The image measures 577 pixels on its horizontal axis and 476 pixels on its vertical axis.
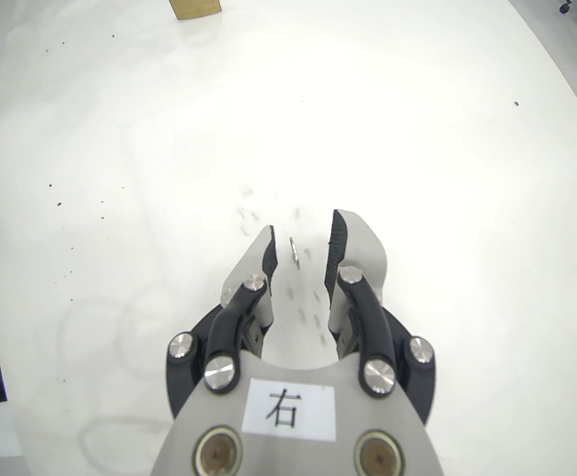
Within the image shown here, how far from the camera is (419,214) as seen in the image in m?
0.155

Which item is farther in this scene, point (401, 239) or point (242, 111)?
point (242, 111)

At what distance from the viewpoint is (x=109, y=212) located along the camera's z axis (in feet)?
0.541

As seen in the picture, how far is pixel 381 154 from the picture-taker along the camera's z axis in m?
0.165

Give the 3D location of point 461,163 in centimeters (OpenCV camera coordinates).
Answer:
(13.3, -5.0, 16.2)

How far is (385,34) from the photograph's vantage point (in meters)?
0.193

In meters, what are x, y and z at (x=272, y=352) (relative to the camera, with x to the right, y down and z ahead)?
(-0.012, 0.084, 0.142)

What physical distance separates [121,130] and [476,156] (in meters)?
0.300

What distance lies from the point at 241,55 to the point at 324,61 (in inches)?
2.99

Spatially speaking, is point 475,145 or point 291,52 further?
point 291,52

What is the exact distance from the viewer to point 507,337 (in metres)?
0.138

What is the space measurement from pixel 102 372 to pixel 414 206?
0.260 meters

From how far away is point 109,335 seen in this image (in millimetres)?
147

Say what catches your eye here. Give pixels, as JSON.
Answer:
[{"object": "key", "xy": [294, 253]}]

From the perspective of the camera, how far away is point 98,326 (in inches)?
5.84

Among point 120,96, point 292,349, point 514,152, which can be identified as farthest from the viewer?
point 120,96

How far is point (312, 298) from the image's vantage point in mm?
147

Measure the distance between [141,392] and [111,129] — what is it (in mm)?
215
